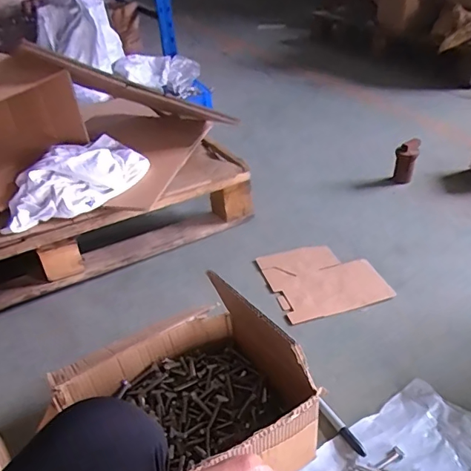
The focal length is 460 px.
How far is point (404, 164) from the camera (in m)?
1.386
